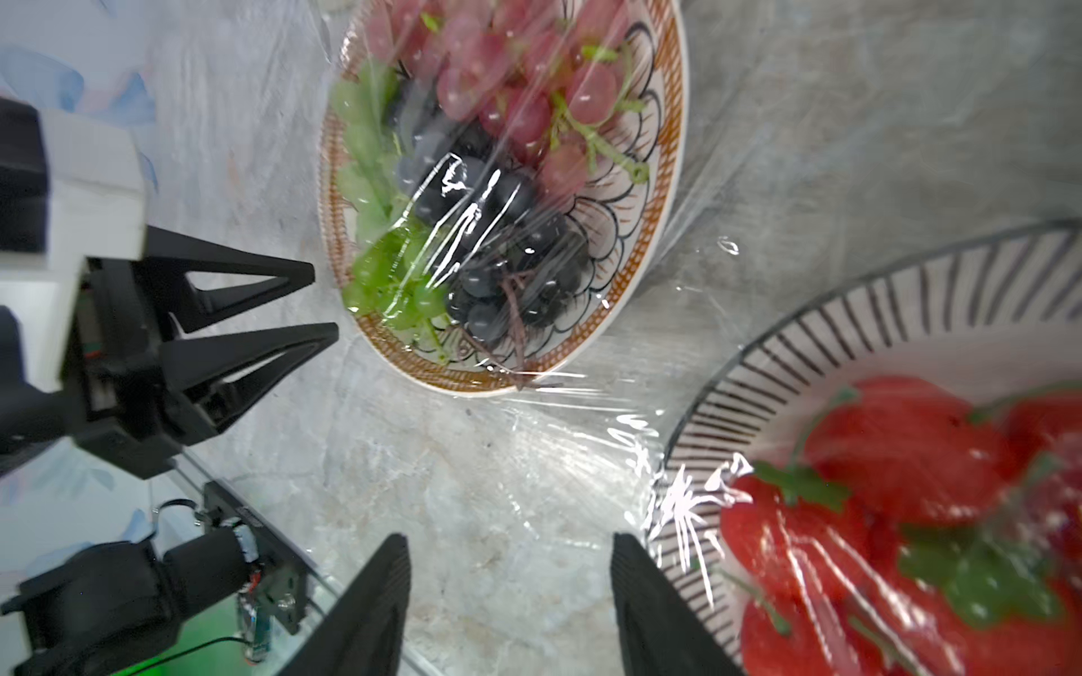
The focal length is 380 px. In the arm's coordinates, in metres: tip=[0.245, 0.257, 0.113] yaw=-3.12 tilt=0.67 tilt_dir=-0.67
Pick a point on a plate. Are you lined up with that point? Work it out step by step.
Plate: pixel (617, 212)
Spot straight below the gripper: (631, 440)
Offset right in the image ≈ -0.002 m
Offset up in the image ≈ 0.097 m
Image right, in the arm's axes = (cos(yaw), sin(yaw)) = (cos(-3.12), sin(-3.12)) = (-1.000, -0.022)
Image up, in the arm's axes = (-sin(yaw), cos(yaw)) = (0.022, -1.000)
Move = offset right · image right + offset up · image up = -0.002 · (-1.000, -0.022) + 0.097 · (0.022, -1.000) = (0.004, -0.097) m
Goal = tip + move = (0.245, 0.257) + (0.004, -0.097) = (0.249, 0.160) m
Distance to move = √(0.004² + (-0.097)²) = 0.097 m
Lined up (within 0.02 m)? 0.097 ≥ 0.02, so no
